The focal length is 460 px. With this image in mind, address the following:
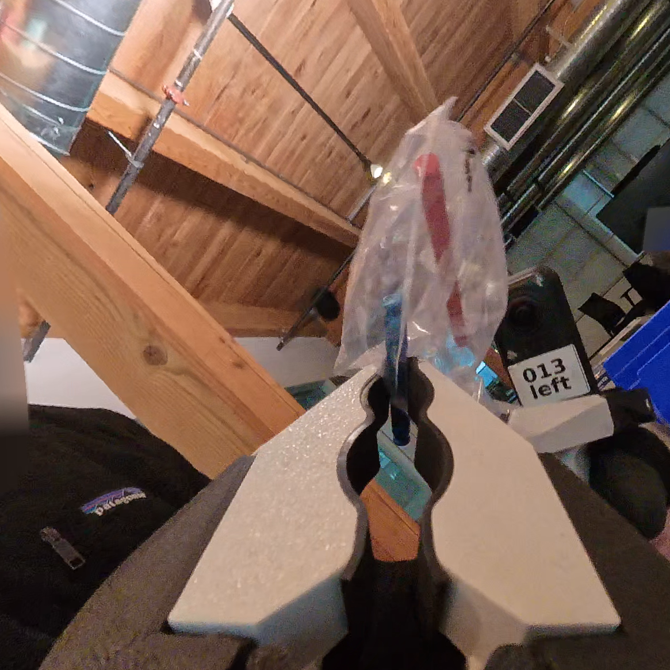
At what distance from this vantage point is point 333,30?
3331 mm

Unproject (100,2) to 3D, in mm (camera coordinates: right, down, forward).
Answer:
(-599, -853, 1498)

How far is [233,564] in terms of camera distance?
0.227ft

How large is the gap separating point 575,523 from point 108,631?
7.2 cm

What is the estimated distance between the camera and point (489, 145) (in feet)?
15.223

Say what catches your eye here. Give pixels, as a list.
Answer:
- crinkled clear plastic bag (426, 251)

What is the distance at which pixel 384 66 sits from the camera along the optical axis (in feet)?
12.657

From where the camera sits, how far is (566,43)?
4.426 m

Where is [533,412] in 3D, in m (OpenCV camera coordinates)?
(0.066, 0.026, 0.144)

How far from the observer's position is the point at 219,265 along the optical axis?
4.140m

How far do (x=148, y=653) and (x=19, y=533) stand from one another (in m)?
0.274

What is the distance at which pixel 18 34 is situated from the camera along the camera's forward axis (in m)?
1.500

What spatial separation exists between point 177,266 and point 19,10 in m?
2.369

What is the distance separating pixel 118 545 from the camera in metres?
0.295
